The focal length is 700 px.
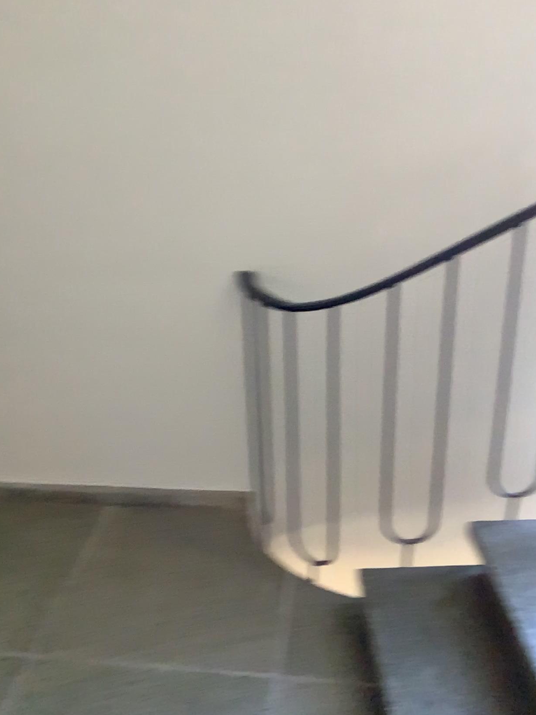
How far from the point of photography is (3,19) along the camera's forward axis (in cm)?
191

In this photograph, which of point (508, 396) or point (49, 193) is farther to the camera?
point (508, 396)

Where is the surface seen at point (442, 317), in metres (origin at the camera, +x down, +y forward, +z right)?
(-0.12, 2.16, 0.54)

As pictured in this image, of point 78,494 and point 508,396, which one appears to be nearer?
point 508,396

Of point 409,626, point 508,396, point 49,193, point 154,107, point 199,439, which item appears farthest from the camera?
point 199,439

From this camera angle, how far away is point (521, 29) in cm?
180

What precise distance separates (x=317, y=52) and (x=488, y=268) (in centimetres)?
80

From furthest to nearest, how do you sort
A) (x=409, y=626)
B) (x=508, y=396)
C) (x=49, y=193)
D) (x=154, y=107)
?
1. (x=508, y=396)
2. (x=49, y=193)
3. (x=154, y=107)
4. (x=409, y=626)

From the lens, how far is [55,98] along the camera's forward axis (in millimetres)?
1983

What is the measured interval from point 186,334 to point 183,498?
25.4 inches

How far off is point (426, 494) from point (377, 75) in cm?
137

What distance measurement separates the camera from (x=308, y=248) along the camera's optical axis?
2110 millimetres

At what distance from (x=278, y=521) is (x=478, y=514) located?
0.70m

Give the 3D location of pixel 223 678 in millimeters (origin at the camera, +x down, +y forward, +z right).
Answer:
(845, 1878, -119)

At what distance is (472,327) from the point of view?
2166 millimetres

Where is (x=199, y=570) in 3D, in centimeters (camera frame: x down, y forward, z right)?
(67, 224, -22)

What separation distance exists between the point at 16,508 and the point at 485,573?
162 centimetres

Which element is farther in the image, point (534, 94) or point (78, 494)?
point (78, 494)

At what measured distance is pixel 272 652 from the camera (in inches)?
76.7

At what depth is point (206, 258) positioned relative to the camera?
2154mm

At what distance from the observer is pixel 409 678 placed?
1704mm

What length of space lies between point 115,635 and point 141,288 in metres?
1.03

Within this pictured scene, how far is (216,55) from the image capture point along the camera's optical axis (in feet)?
6.21
